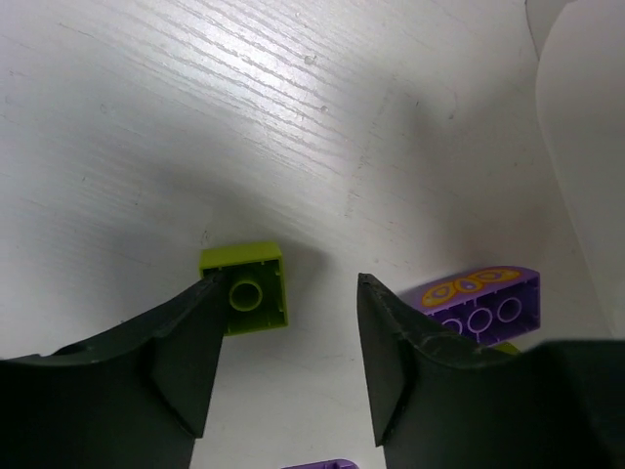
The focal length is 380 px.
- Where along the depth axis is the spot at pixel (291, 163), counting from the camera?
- Approx. 0.160m.
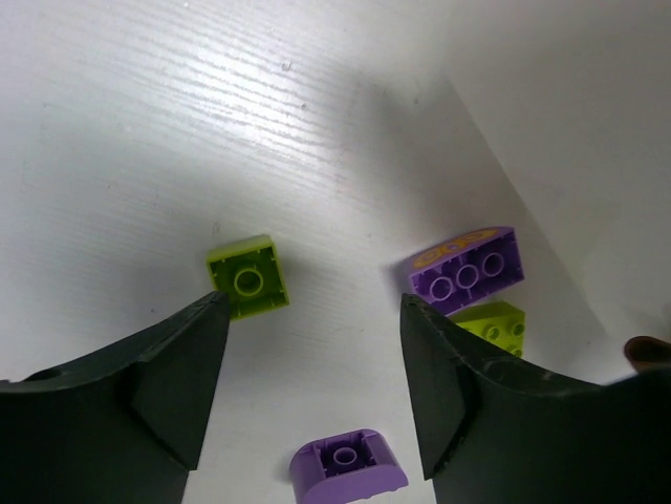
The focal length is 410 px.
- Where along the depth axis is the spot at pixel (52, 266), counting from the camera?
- Approx. 0.187m.
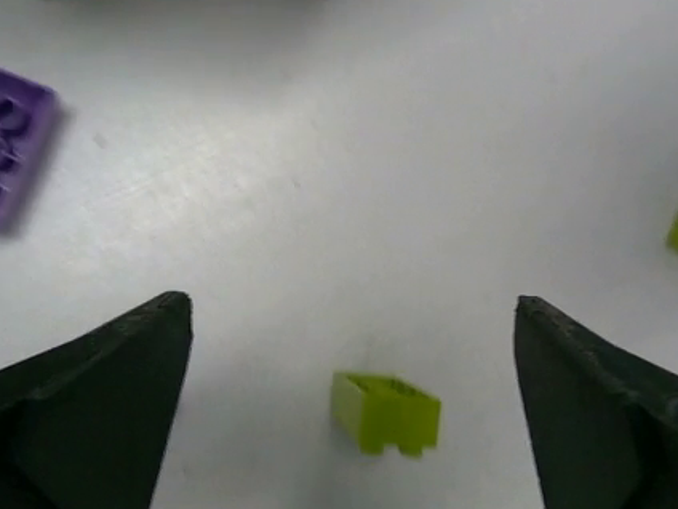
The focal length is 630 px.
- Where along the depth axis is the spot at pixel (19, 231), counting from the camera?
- Approx. 0.277m.
